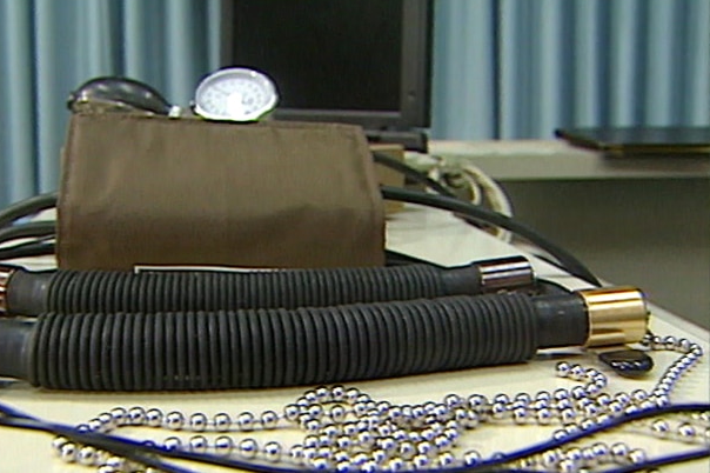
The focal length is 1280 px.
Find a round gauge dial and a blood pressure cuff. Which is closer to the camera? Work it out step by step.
Round gauge dial: pixel (235, 95), depth ≈ 86.4 cm
Blood pressure cuff: pixel (216, 194), depth ≈ 60.0 cm
Comparison: 60.0 < 86.4
Answer: blood pressure cuff
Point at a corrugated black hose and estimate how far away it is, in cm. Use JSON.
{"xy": [276, 345], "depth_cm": 47.8}
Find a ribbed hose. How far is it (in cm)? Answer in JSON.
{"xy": [247, 287], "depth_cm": 53.4}
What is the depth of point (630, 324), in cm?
51.1
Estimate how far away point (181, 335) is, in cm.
47.6
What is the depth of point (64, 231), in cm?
57.5
